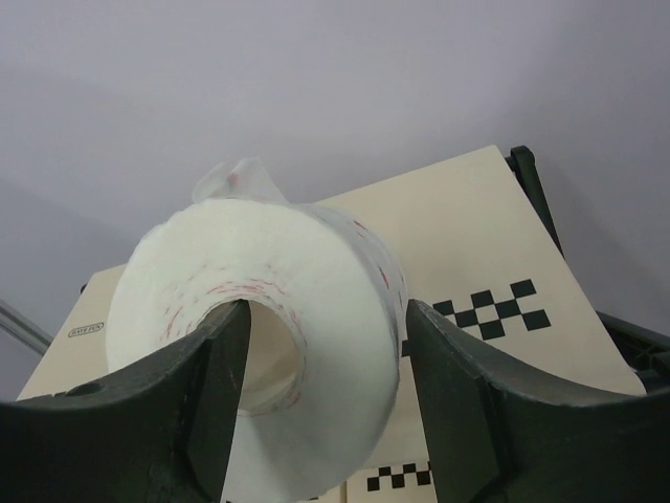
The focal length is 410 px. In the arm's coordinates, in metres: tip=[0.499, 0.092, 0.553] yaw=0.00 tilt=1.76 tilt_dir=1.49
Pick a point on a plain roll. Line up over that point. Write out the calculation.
Plain roll: pixel (304, 261)
Going straight down, the gripper lands at: (327, 309)
Error right in the picture ≈ 0.002 m
Error up in the picture ≈ -0.001 m
Picture right, in the arm's axes = (cos(yaw), sin(yaw)) = (cos(0.00), sin(0.00)) = (1.000, 0.000)
Picture up, in the arm's axes = (-sin(yaw), cos(yaw)) = (0.000, 1.000)
Move = error right · picture right + error up · picture up = 0.002 · (1.000, 0.000) + (-0.001) · (0.000, 1.000) = (0.002, -0.001) m
Target = tip + move = (0.499, 0.092) + (0.002, -0.001) = (0.501, 0.091) m
Length of the move = √(0.002² + (-0.001)²) = 0.002 m
Already lined up (within 0.02 m)? 0.002 < 0.02, so yes
